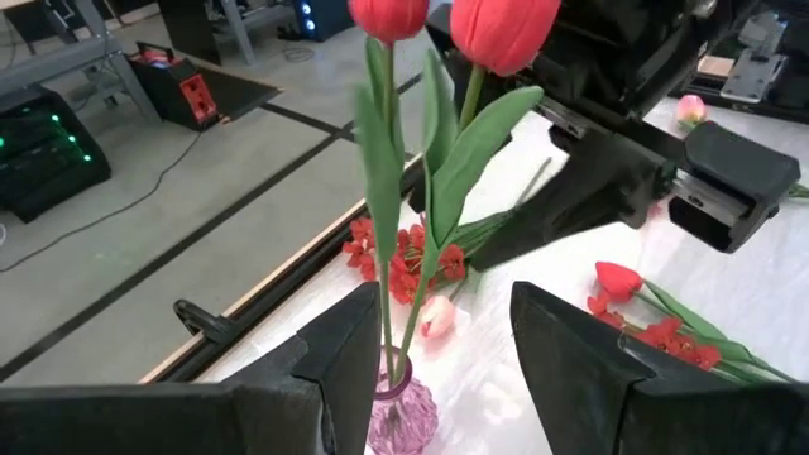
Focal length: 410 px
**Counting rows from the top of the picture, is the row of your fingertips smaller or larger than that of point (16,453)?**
Smaller.

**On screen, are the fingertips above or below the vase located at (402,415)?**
Above.

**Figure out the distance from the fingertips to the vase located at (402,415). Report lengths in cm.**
19.6 centimeters.

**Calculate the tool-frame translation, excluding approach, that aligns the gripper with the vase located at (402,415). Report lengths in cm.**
Left: 1.5 centimeters, down: 15.5 centimeters.

